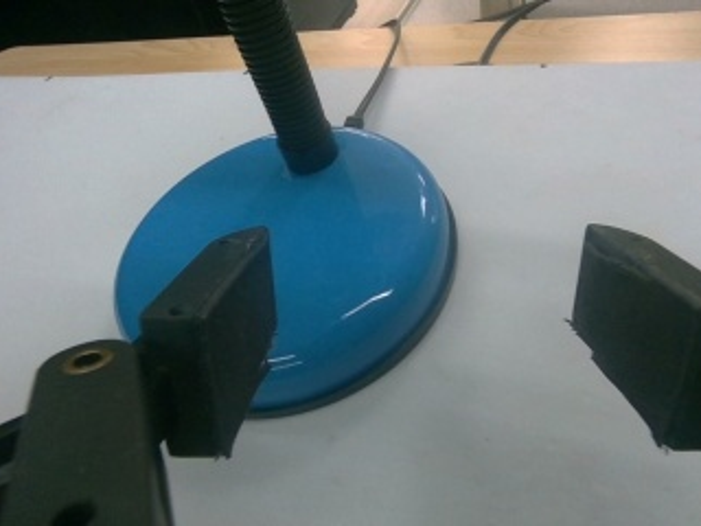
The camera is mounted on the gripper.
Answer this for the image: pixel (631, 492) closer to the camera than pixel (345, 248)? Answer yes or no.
Yes
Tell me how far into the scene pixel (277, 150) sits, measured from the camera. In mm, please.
About 225 mm.
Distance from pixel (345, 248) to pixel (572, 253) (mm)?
Roughly 88 mm.
